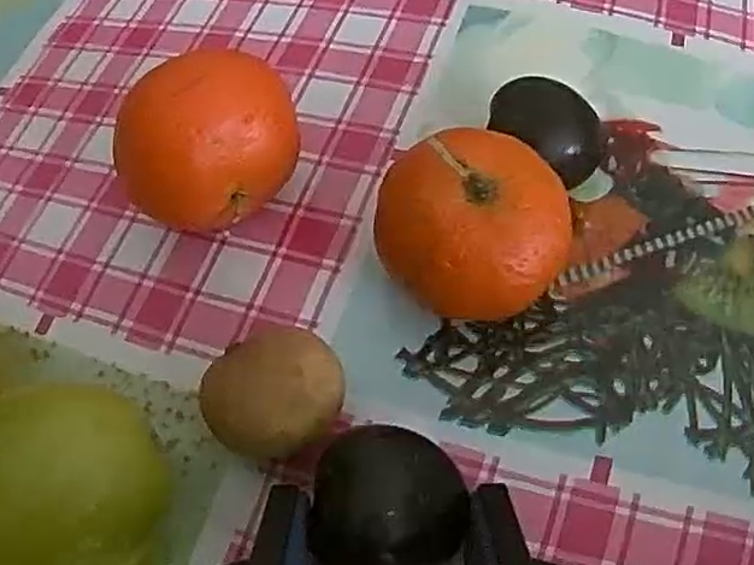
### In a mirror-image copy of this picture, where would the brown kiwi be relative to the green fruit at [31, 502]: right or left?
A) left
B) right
A)

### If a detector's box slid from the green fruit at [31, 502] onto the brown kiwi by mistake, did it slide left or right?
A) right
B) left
A)

